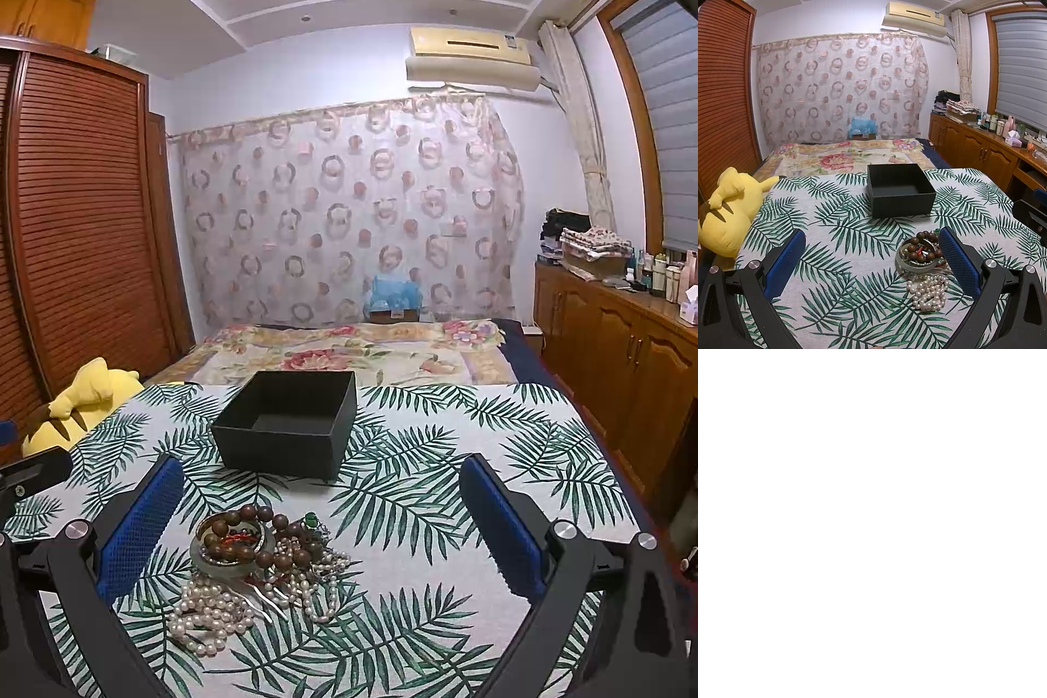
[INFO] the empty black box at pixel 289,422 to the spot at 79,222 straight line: 43.1 in.
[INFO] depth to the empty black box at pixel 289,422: 16.2 in.
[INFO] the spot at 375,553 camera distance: 9.1 in.
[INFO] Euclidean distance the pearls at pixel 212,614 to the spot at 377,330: 55.6 in.
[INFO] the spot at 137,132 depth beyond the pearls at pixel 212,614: 34.5 in.
